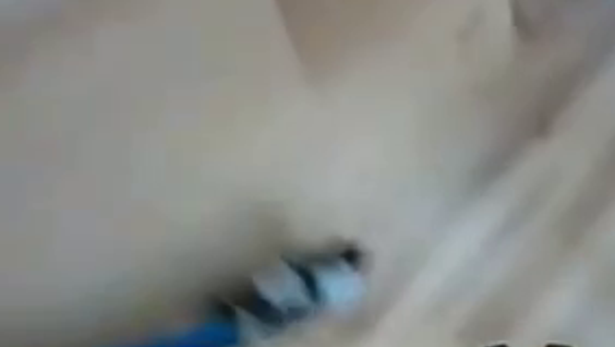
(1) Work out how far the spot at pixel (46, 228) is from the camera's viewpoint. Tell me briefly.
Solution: The camera is separated from the spot at pixel (46, 228) by 14.3 cm.
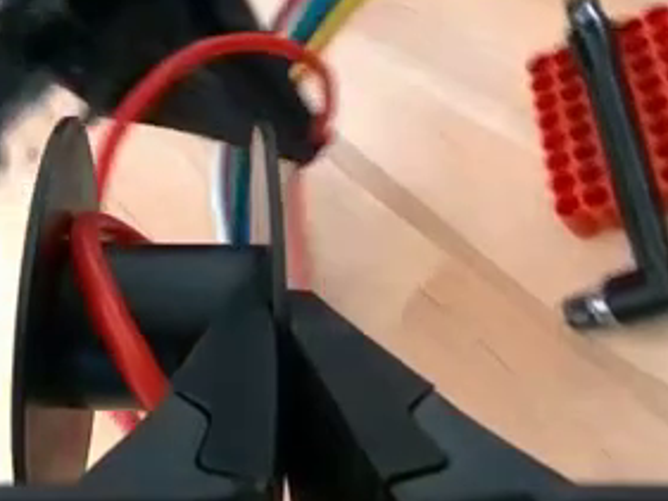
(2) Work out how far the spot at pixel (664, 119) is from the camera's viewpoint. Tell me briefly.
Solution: The camera is separated from the spot at pixel (664, 119) by 23.5 cm.
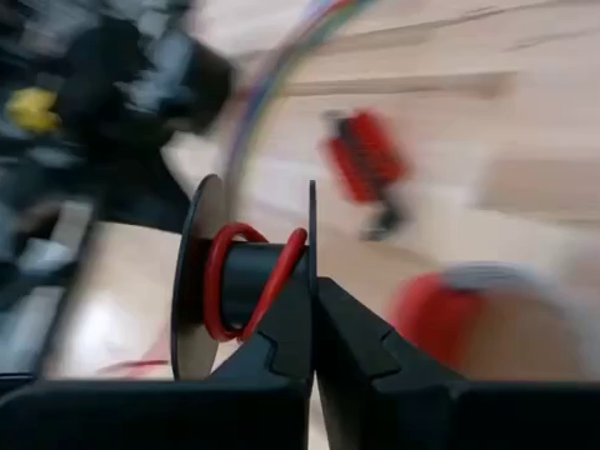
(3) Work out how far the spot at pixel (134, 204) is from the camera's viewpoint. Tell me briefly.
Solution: The camera is separated from the spot at pixel (134, 204) by 25.8 cm.
